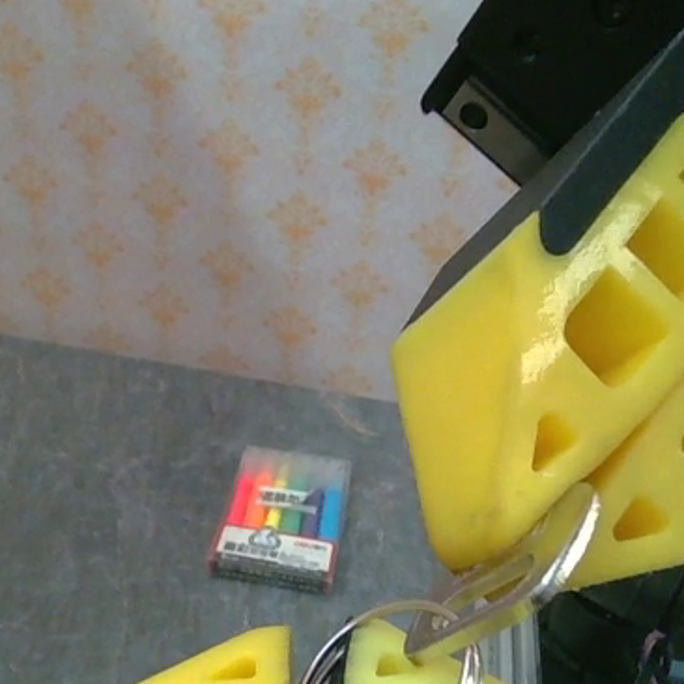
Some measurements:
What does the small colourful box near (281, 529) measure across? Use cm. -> 9.3 centimetres
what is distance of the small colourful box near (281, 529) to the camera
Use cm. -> 57.9 centimetres
